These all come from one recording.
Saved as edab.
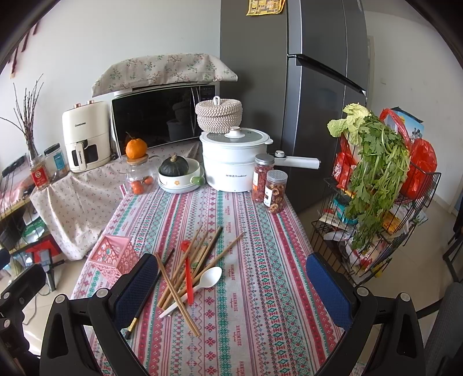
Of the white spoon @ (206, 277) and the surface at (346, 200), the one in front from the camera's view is the white spoon @ (206, 277).
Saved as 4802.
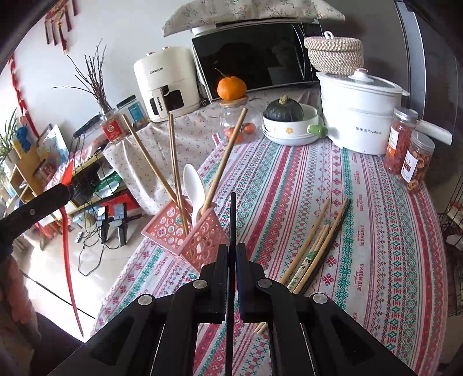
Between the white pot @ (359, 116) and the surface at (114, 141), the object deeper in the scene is the surface at (114, 141).
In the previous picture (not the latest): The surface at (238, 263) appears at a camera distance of 37.8 centimeters.
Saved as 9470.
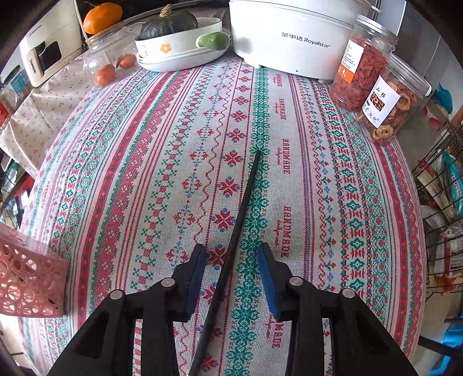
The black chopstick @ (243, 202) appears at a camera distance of 13.6 centimeters.
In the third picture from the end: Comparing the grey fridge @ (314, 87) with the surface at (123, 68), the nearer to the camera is the surface at (123, 68).
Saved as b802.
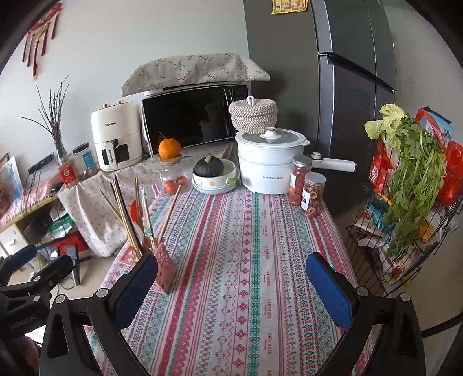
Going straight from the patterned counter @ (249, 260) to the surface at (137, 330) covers 28.4 centimeters.
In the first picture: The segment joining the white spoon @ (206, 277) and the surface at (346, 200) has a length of 41.8 centimeters.
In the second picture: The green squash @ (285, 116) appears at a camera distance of 37.7 centimeters.
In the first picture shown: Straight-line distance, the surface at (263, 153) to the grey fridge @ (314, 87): 38.3 centimeters.
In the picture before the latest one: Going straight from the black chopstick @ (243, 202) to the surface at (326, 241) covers 7.3 centimeters.
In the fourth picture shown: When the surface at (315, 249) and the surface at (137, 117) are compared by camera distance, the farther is the surface at (137, 117).
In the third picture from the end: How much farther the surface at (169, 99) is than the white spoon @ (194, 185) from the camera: 33.6 centimeters.
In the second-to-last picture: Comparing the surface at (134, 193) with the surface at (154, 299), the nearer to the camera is the surface at (154, 299).
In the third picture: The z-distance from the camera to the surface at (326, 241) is 12.4 centimeters.
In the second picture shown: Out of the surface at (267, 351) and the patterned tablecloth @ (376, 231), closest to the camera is the surface at (267, 351).
